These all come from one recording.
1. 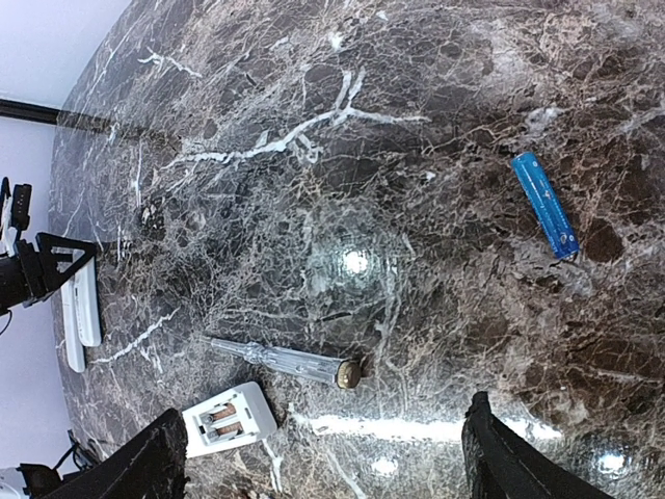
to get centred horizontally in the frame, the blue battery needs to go left.
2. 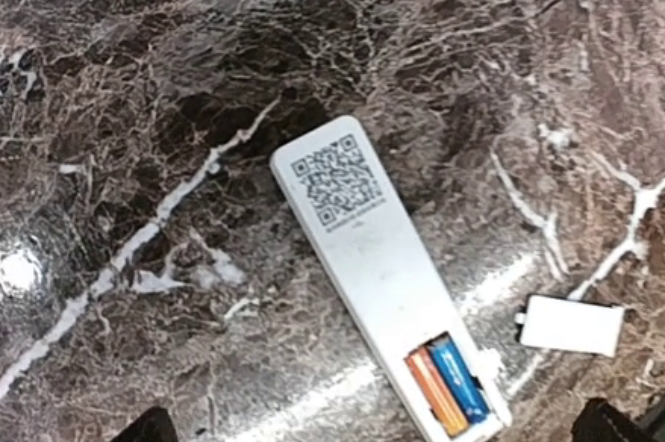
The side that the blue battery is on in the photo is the right.
